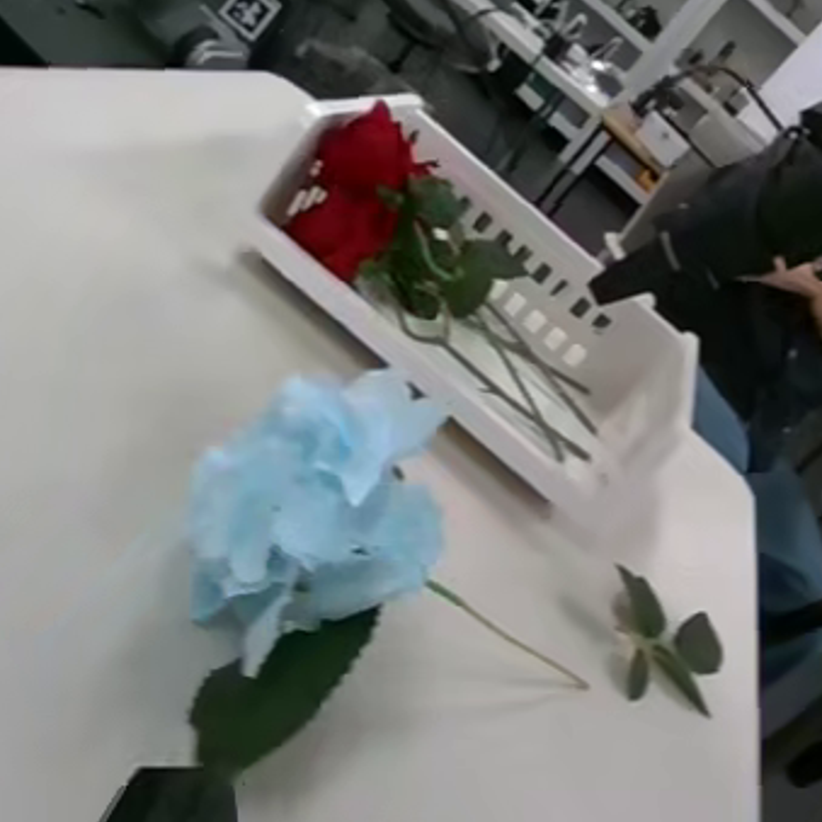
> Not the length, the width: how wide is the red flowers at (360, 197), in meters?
A grasp on the red flowers at (360, 197) requires a jaw opening of about 0.083 m.
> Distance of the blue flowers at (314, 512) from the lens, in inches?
The blue flowers at (314, 512) has a depth from the camera of 15.4 in.
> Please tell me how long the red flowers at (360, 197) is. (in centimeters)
The longest side of the red flowers at (360, 197) is approximately 12.2 cm.
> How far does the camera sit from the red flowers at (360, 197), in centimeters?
Relative to the camera, the red flowers at (360, 197) sits at a depth of 71.9 cm.
